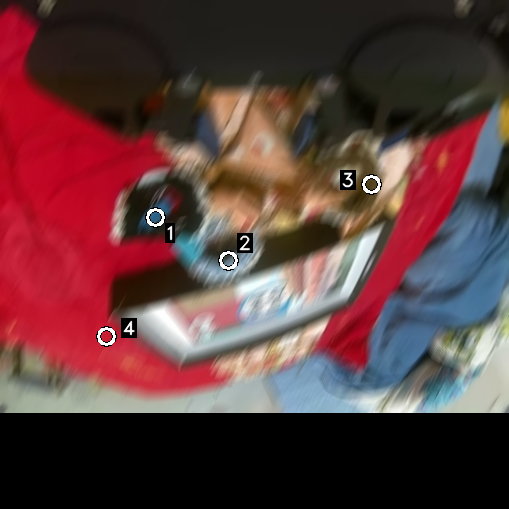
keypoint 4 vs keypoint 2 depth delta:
5.3cm
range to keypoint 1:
15.6cm
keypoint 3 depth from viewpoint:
18.9cm
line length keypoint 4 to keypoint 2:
23.7cm
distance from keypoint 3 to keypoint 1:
17.7cm
